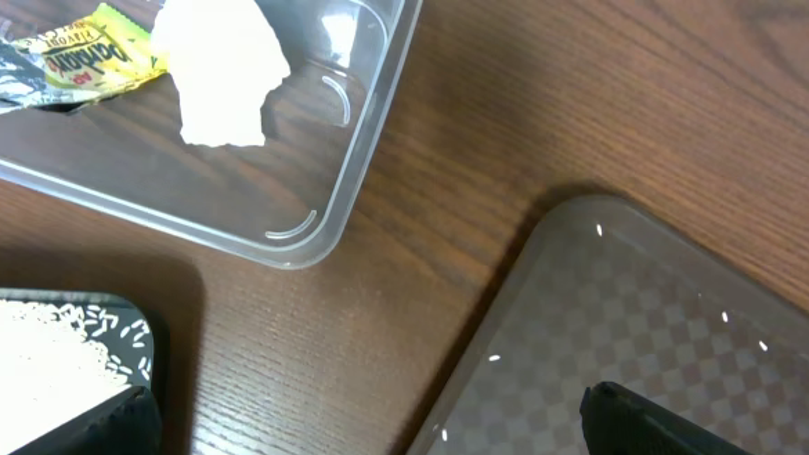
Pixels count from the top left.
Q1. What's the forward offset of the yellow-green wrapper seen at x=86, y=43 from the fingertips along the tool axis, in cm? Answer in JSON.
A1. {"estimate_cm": 17.8}

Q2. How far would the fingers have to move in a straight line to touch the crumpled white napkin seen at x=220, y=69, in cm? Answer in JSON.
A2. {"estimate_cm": 20.0}

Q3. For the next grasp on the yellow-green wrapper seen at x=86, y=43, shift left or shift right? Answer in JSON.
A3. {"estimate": "left"}

